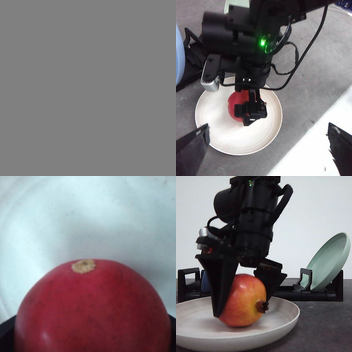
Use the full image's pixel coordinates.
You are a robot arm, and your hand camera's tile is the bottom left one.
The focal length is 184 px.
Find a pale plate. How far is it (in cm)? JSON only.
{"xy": [19, 232], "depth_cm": 12.6}
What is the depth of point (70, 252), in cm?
12.9
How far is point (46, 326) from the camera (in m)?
0.068
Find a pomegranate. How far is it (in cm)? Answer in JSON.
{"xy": [92, 317], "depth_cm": 6.7}
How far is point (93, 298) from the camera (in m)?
0.070
